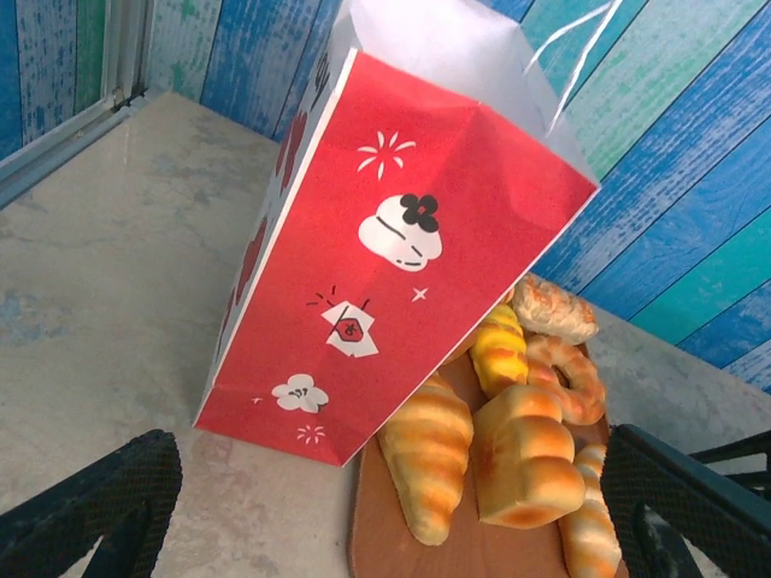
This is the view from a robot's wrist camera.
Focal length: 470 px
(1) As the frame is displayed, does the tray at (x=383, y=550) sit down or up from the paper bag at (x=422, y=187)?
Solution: Down.
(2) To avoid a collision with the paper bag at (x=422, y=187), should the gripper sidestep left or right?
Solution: Left.
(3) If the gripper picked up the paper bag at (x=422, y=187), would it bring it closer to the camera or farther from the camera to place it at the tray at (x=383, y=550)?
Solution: Farther.
